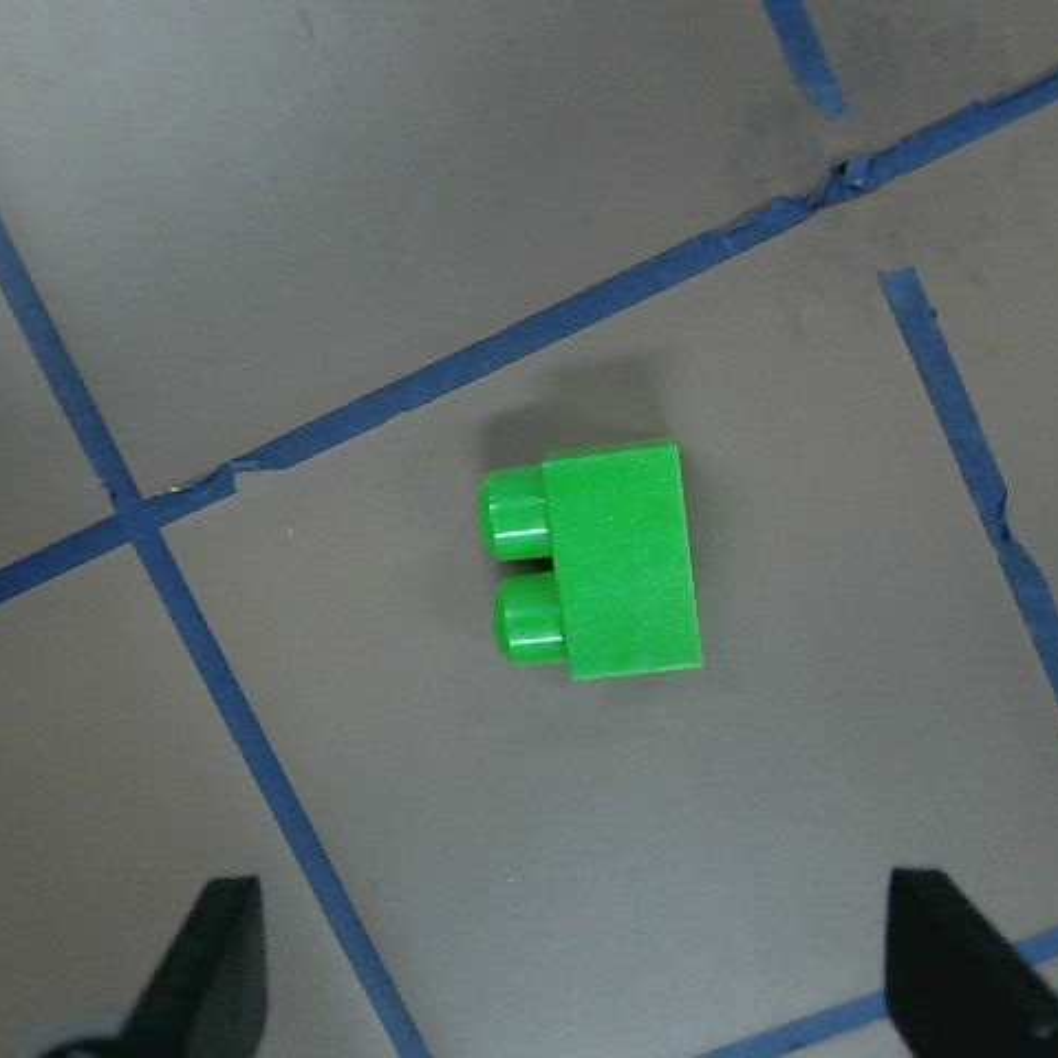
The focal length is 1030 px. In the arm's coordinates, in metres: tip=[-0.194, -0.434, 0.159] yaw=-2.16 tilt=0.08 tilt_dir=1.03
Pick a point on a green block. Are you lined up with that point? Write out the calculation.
Green block: pixel (600, 512)
Going straight down, the gripper lands at: (575, 681)
Error right in the image ≈ 0.007 m
Error up in the image ≈ 0.048 m
Image right, in the arm's axes = (cos(yaw), sin(yaw)) = (cos(-2.16), sin(-2.16)) = (-0.556, -0.831)
Image up, in the arm's axes = (-sin(yaw), cos(yaw)) = (0.831, -0.556)
Move = error right × image right + error up × image up = 0.007 × (-0.556, -0.831) + 0.048 × (0.831, -0.556) = (0.036, -0.033) m
Target = tip + move = (-0.194, -0.434) + (0.036, -0.033) = (-0.158, -0.467) m
Distance to move = √(0.036² + (-0.033)²) = 0.049 m
Lined up (within 0.02 m)? 0.049 ≥ 0.02, so no
